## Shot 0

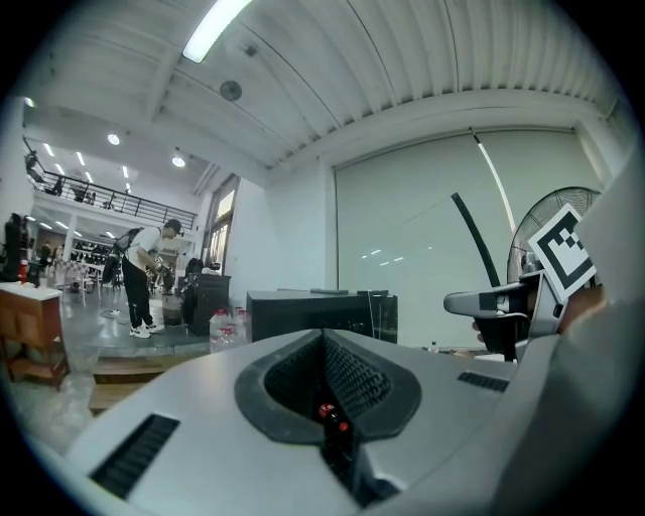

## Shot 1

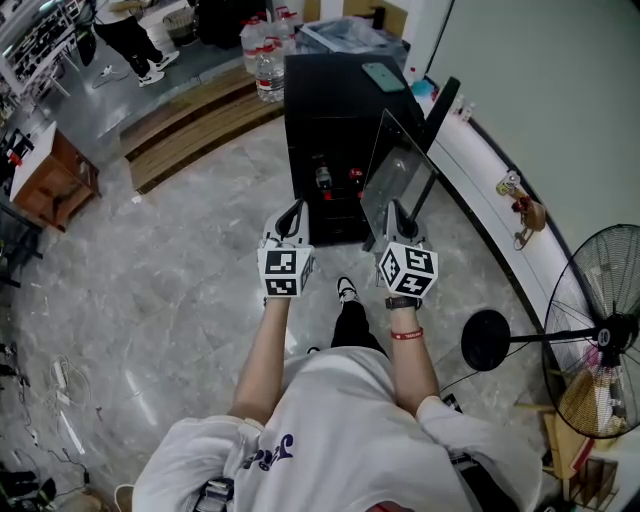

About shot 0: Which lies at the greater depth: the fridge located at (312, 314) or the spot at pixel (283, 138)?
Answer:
spot at pixel (283, 138)
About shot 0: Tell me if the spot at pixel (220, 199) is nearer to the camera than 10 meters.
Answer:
yes
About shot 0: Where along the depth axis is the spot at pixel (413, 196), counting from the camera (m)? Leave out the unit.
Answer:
1.42
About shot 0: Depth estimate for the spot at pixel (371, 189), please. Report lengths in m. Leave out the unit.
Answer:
1.70
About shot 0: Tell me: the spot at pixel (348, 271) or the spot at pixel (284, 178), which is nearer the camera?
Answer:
spot at pixel (348, 271)
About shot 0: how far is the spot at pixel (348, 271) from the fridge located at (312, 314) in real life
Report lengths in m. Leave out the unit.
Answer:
1.38
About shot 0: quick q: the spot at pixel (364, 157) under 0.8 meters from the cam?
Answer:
no
